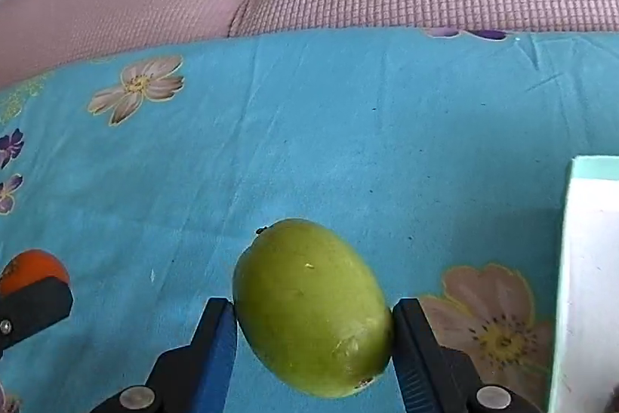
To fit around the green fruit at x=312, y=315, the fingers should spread 0.036 metres.
